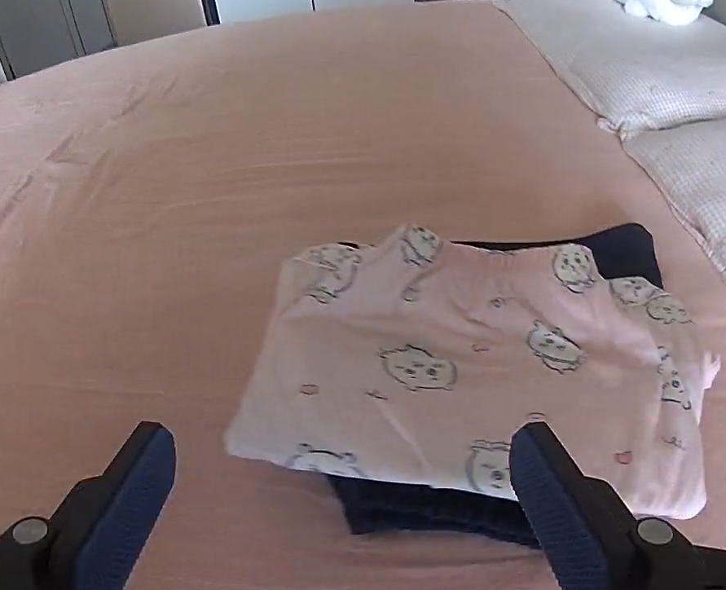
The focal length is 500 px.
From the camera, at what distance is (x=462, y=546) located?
0.240 meters

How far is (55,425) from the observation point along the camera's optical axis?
313 millimetres

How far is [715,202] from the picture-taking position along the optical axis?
14.29 inches

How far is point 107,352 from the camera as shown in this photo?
362 mm

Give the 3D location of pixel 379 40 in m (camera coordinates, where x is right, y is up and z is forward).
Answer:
(0.032, 0.456, 0.824)

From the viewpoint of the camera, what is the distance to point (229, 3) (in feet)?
5.446

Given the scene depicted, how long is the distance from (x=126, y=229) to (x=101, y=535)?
471 mm

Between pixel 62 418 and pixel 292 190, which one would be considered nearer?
pixel 62 418

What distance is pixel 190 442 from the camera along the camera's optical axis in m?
0.300

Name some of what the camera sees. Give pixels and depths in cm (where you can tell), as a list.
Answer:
- folded pink cartoon-print pajama (476, 367)
- folded navy garment (428, 511): 24.5 cm

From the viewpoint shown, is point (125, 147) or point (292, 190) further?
point (125, 147)

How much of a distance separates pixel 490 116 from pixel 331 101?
0.214 m

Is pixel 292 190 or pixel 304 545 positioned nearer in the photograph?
pixel 304 545

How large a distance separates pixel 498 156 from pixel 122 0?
75.26 inches

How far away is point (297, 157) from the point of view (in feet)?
1.778

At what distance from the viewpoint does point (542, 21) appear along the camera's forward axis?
0.759 metres

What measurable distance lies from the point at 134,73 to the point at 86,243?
1.983 ft

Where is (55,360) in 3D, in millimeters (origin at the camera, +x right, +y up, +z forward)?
(-253, -55, 359)
